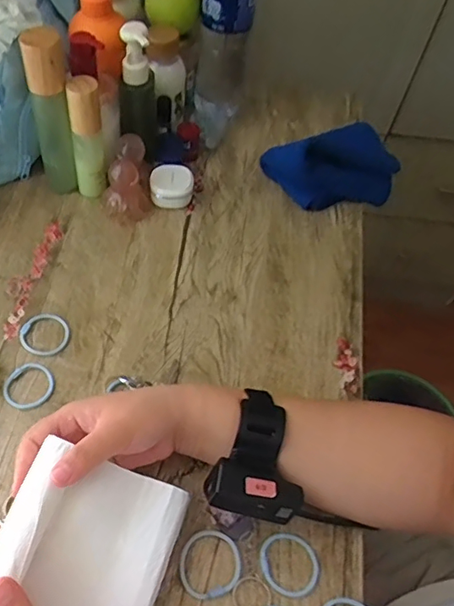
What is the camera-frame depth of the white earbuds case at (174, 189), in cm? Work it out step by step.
Edge pixels: (171, 164), (171, 209)
Physical size parallel to the image plane ≈ 5.5 cm
Apparent size = 209 − 164 = 45 px
Focal length ≈ 530 px
Distance = focal length × physical size ÷ apparent size = 530 × 5.5 ÷ 45 = 64.8 cm
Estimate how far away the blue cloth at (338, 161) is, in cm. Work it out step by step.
Edge pixels: (282, 189), (395, 156)
Physical size parallel to the image plane ≈ 14.0 cm
Apparent size = √((395 − 282)² + (189 − 156)²) = 118 px
Distance = focal length × physical size ÷ apparent size = 530 × 14.0 ÷ 118 = 62.9 cm
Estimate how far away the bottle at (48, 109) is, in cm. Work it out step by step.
Edge pixels: (38, 26), (69, 192)
Physical size parallel to the image plane ≈ 18.6 cm
Apparent size = √((69 − 38)² + (192 − 26)²) = 169 px
Distance = focal length × physical size ÷ apparent size = 530 × 18.6 ÷ 169 = 58.3 cm
